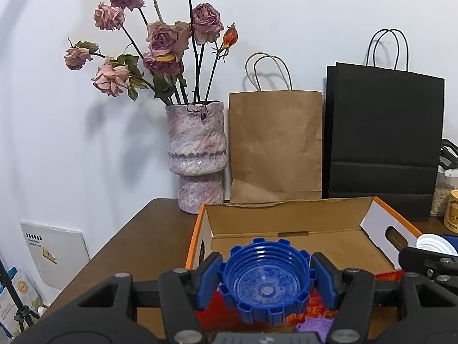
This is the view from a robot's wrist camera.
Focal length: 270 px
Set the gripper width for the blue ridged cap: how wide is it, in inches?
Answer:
1.9 inches
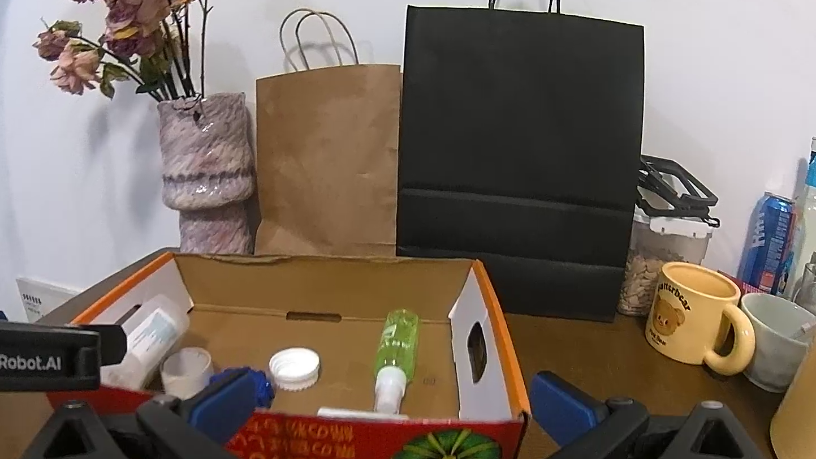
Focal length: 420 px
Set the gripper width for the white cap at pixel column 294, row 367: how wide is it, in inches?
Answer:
1.6 inches
